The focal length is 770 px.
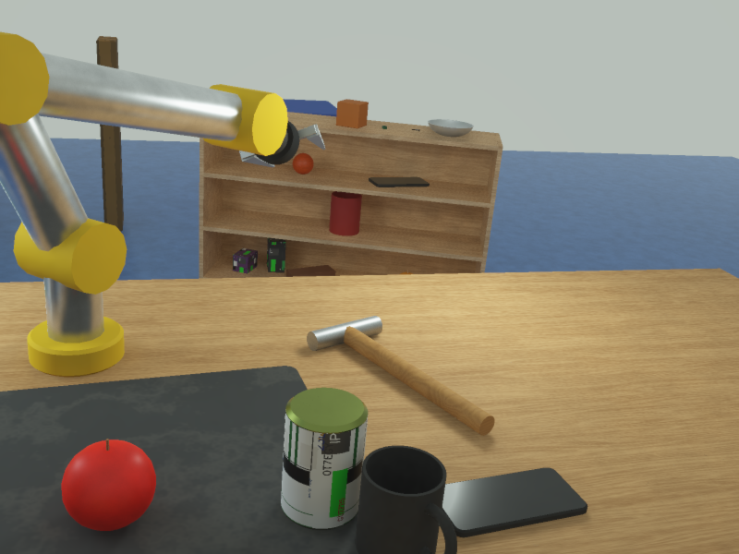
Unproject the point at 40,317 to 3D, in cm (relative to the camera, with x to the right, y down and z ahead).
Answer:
(-45.1, 5.5, 105.2)

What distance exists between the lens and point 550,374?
102.0 cm

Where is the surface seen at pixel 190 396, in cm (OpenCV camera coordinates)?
(-20.8, 13.9, 89.2)

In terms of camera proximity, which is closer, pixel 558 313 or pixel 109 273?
pixel 109 273

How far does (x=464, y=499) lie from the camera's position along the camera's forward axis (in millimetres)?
743

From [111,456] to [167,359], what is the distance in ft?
1.054

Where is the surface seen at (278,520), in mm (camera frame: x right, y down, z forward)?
(-83, 223, 704)

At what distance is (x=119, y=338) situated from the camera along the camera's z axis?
37.16 inches

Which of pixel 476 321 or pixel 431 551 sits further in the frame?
pixel 476 321

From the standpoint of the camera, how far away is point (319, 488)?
0.675 meters

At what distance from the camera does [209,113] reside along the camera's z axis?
0.966 metres

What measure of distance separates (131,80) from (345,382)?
435 mm

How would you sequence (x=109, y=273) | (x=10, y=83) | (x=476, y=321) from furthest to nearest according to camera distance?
1. (x=476, y=321)
2. (x=109, y=273)
3. (x=10, y=83)

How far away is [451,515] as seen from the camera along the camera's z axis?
719 mm

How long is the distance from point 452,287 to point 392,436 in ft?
1.555

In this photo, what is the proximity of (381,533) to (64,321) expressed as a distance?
0.482 meters

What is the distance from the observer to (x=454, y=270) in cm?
220.7

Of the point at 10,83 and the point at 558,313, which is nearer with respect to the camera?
the point at 10,83

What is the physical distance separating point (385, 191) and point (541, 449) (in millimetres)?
1196

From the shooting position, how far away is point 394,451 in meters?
0.690

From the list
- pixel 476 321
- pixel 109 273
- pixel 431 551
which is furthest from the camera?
pixel 476 321

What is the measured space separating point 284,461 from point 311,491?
0.128 feet

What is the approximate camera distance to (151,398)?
2.890ft
